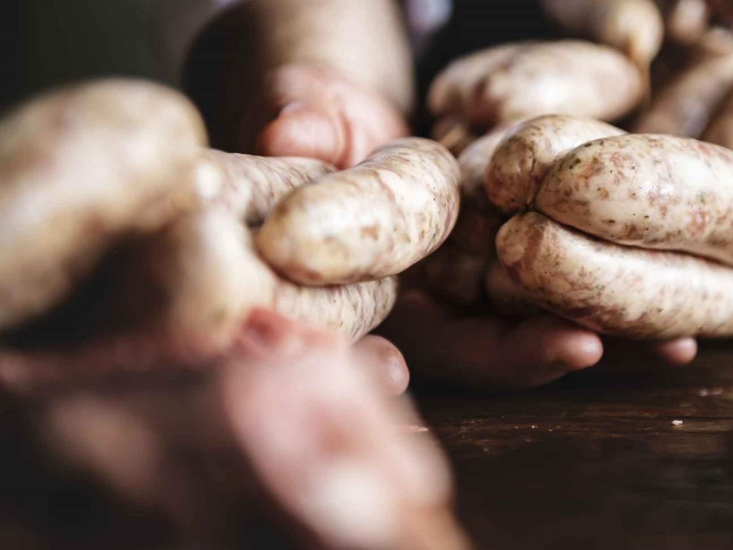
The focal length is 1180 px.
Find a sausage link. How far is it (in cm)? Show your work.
Location: (228, 287)
Opposite edges: (116, 273), (391, 307)
Span in pixels = sqrt((391 - 116)^2 + (307 - 273)^2) = 277 px
True span: about 10.0 cm
Distance from the camera = focal length * true span / span in pixels = 1180 * 10.0 / 277 = 42.6 cm
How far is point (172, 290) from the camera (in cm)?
41.9
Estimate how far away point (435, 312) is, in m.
0.639
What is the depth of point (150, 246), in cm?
42.7
